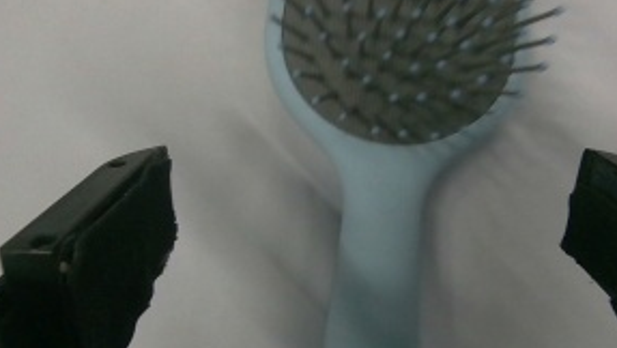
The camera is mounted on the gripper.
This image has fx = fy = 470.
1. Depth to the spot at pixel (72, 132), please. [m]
The spot at pixel (72, 132) sits about 0.143m away.
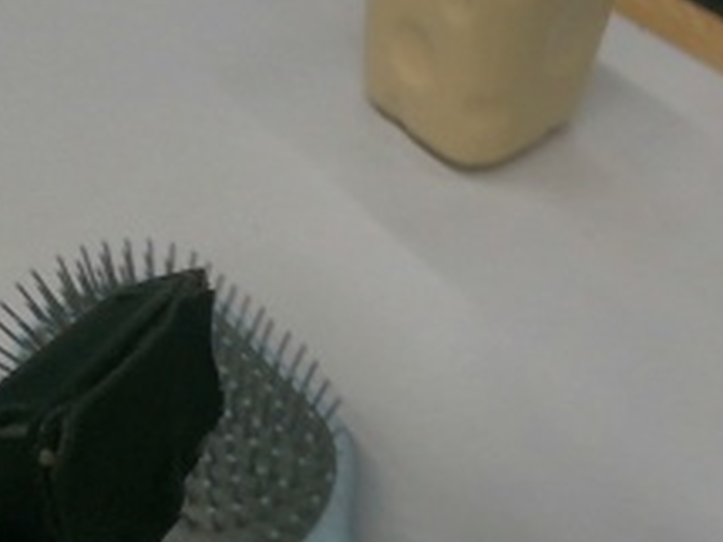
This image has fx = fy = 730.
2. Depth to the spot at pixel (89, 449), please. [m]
The spot at pixel (89, 449) sits about 0.070m away.
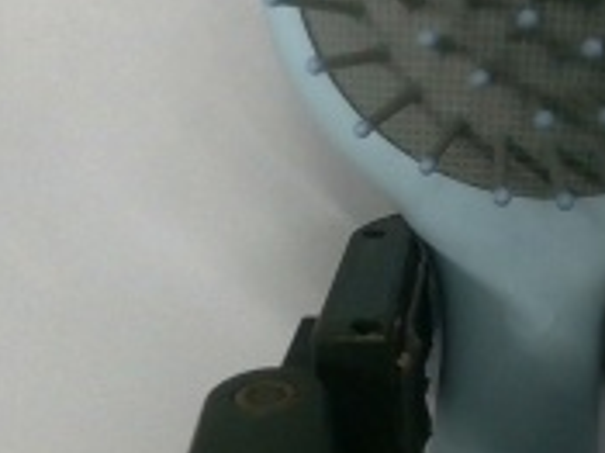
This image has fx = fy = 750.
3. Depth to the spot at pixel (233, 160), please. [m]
The spot at pixel (233, 160) sits about 0.114m away.
